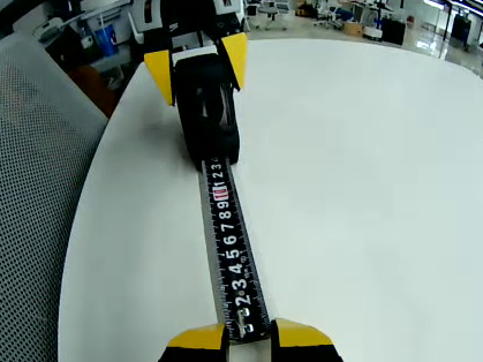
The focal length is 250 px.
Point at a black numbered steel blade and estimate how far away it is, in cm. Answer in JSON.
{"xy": [238, 288], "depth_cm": 13.3}
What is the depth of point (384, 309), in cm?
12.6
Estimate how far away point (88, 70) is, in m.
0.592
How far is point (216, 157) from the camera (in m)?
0.197
